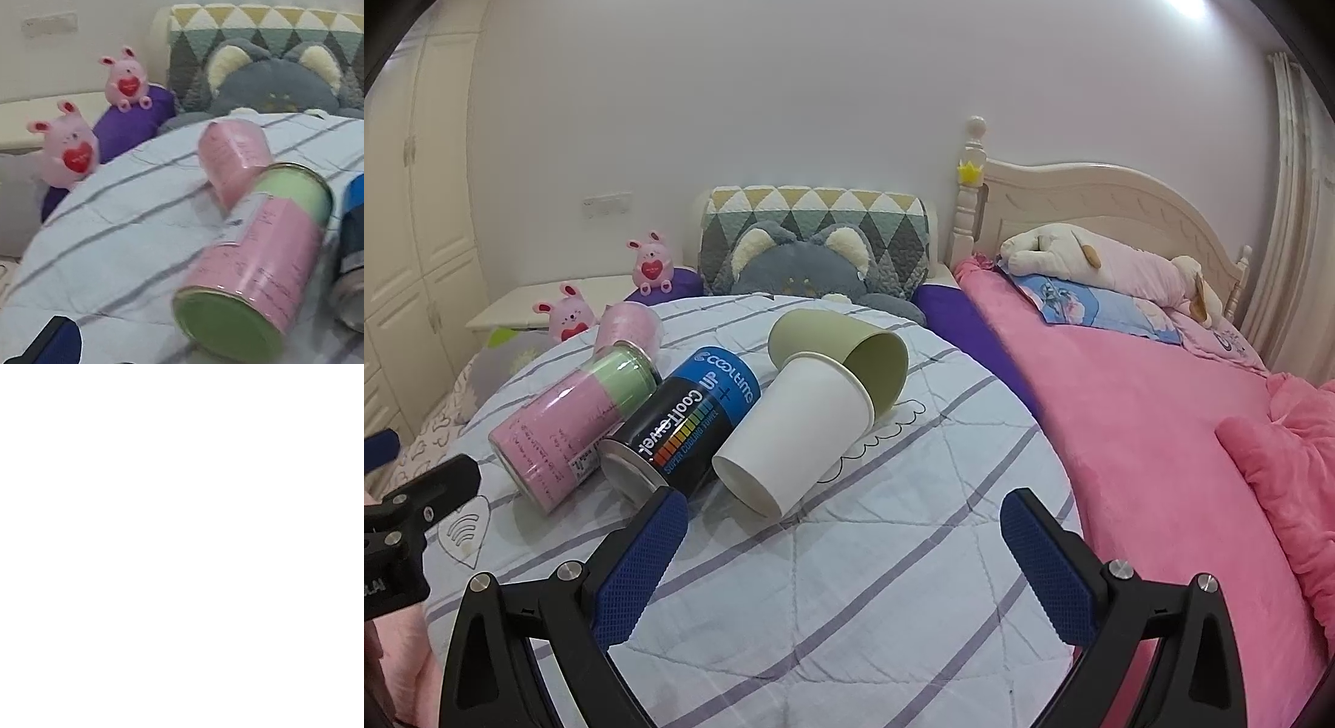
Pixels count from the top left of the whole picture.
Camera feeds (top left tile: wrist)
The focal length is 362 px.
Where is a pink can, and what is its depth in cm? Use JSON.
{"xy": [256, 259], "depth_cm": 18.5}
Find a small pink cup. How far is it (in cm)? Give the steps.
Location: (232, 157)
Endpoints: (205, 173), (267, 143)
Size in the image = √((267 − 205)² + (173 − 143)²) = 69 px
True size ≈ 5.9 cm
Distance from the camera = focal length × true size ÷ size in the image = 362 × 5.9 ÷ 69 = 31.0 cm
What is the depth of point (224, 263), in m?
0.184
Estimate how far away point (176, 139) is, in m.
0.419
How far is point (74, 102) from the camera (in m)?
1.205
